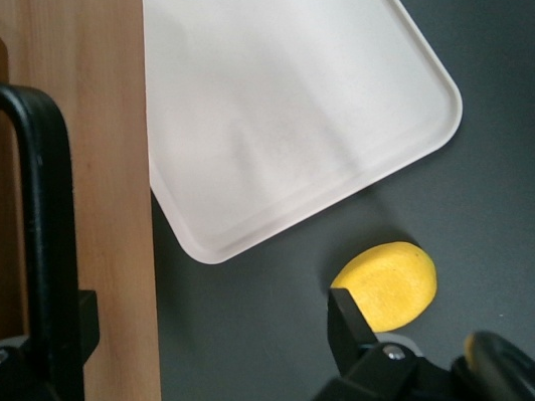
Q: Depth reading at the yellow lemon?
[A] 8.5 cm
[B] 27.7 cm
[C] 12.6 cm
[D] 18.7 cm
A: B
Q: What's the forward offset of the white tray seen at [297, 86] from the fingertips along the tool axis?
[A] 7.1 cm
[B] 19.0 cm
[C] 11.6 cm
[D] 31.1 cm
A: B
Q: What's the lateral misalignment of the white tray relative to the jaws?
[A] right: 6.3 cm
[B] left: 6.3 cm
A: A
